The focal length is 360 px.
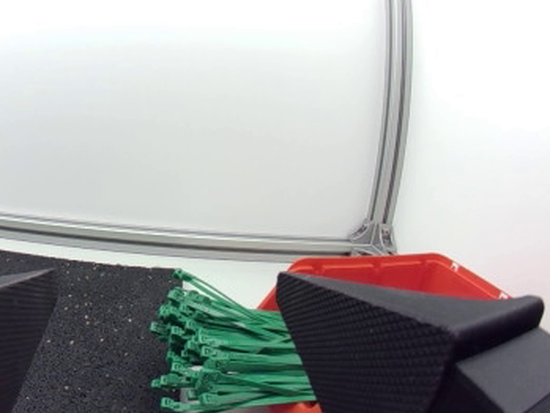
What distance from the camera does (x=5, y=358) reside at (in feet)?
0.193

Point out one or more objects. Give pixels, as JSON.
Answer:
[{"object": "red box", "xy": [397, 282]}, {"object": "ties", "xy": [226, 350]}]

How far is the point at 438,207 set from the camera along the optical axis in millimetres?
552

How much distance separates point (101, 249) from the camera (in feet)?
1.829

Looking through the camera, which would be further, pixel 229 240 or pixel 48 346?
pixel 229 240

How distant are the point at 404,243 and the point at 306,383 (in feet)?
1.512

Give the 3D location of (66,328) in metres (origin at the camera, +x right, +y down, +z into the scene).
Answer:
(-0.211, 0.135, 0.318)

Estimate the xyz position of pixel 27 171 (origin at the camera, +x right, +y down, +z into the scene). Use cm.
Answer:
(-44.1, -6.2, 53.2)

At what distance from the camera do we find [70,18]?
481mm

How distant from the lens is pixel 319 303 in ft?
0.281

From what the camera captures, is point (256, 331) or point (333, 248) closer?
point (256, 331)

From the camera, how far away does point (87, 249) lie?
542 mm

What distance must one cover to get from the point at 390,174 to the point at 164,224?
43.1 cm

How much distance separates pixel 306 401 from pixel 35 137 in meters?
0.594

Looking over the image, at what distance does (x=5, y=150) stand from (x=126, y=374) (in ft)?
1.629

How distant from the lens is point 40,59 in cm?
48.6

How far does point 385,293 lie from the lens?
7.5 centimetres

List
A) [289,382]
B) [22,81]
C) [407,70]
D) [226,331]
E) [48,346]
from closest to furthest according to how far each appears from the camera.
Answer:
[289,382] < [226,331] < [48,346] < [22,81] < [407,70]
